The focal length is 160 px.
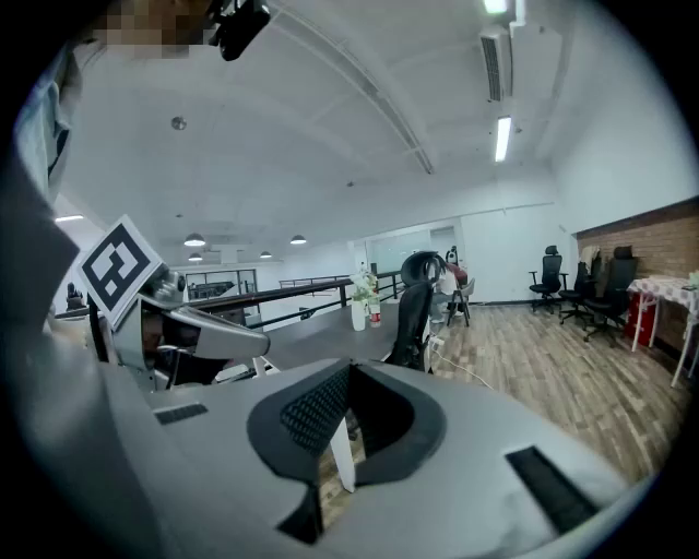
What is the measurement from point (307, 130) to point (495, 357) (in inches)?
165.49

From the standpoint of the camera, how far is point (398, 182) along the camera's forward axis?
4.08 meters

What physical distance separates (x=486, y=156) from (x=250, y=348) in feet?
16.06

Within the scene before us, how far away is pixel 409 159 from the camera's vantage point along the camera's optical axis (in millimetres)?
3203

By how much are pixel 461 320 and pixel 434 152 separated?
343.4cm

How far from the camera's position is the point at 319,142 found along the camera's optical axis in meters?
2.54

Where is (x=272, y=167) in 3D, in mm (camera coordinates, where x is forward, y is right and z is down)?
(2965, -1689, -2356)

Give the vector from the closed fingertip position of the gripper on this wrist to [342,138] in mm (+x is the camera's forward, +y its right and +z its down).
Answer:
(2400, -152, -2618)

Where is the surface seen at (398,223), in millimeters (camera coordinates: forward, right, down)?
(4267, 1280, -1461)

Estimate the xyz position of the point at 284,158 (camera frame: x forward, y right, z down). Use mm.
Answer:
(2794, -1352, -2404)

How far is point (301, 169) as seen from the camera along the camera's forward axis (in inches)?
128.13

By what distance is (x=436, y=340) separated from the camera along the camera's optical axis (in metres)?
2.07

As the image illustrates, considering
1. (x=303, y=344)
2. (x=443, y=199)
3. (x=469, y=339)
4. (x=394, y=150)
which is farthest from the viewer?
(x=443, y=199)

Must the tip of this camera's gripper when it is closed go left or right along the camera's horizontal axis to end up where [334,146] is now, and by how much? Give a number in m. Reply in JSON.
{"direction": "left", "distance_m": 0.311}

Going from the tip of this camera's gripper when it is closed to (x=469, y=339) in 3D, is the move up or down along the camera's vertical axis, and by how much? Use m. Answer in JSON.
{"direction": "down", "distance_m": 0.811}

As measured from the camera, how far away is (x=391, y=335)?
0.80 m

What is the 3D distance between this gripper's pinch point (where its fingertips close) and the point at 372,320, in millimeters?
872

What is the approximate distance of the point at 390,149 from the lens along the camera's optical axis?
286.6 centimetres

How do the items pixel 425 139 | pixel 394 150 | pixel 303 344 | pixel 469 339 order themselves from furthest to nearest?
pixel 394 150 → pixel 425 139 → pixel 469 339 → pixel 303 344

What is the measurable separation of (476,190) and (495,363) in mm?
3590

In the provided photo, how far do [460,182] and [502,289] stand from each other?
2.63 metres

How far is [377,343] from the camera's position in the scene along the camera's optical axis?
736 mm

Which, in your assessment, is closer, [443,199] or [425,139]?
[425,139]

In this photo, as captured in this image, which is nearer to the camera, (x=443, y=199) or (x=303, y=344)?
(x=303, y=344)

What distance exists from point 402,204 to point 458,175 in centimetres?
159.3

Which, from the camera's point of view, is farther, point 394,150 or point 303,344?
point 394,150

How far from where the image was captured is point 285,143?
7.902ft
